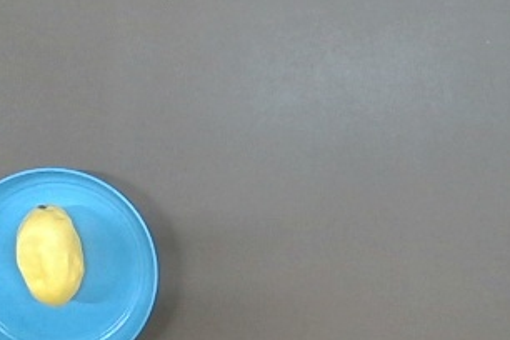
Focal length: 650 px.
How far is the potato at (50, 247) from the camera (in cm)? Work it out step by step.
Real size ≈ 8.9 cm
Endpoints: (50, 205), (50, 305)
Size in the image = 305 - 205 = 100 px
Depth = focal length · real size / size in the image = 650 · 8.9 / 100 = 57.9 cm
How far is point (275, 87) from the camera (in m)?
0.63
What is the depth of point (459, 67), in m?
0.63
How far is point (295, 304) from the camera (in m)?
0.63
